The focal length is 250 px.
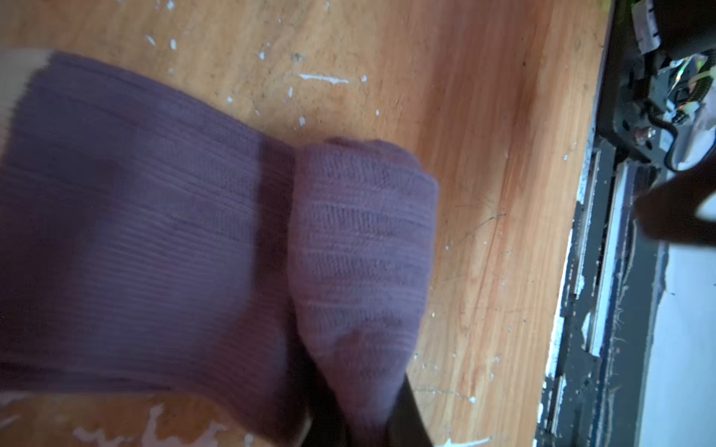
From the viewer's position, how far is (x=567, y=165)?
0.162m

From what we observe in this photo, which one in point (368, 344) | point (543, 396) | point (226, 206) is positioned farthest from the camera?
point (543, 396)

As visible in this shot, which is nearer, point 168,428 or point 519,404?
point 168,428

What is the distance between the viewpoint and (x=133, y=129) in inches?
3.02

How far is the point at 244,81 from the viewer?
0.094 m

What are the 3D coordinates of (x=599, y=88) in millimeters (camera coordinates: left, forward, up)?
(-177, 176, 92)

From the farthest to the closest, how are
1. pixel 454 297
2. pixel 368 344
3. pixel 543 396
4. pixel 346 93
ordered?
pixel 543 396, pixel 454 297, pixel 346 93, pixel 368 344

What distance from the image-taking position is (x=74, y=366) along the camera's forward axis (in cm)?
7.4

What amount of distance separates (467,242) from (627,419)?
0.675 feet

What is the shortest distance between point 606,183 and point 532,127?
0.092m

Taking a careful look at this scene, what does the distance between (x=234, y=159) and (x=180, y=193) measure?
0.064 feet

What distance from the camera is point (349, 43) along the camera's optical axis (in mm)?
108

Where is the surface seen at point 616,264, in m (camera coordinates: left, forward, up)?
(-0.197, 0.187, -0.030)

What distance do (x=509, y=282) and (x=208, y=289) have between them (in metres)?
0.150

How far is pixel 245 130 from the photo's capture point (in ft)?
0.300

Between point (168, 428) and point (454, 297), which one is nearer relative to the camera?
point (168, 428)

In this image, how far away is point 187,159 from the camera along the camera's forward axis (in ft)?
0.271

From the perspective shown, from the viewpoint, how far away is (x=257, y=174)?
0.297 feet

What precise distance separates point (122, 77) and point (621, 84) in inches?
11.23

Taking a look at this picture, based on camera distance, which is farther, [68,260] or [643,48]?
[643,48]

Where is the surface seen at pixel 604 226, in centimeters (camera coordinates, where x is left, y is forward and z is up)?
(-18.5, 18.4, -0.2)

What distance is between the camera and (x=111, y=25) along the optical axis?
81 mm
